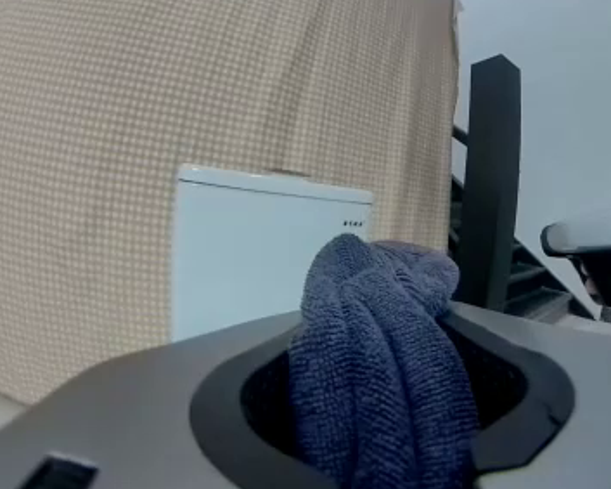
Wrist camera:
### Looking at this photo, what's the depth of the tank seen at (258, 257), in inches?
17.8 inches

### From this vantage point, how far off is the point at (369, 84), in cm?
71.0 centimeters

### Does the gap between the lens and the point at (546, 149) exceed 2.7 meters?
Nope

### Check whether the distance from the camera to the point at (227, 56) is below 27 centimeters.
Nope

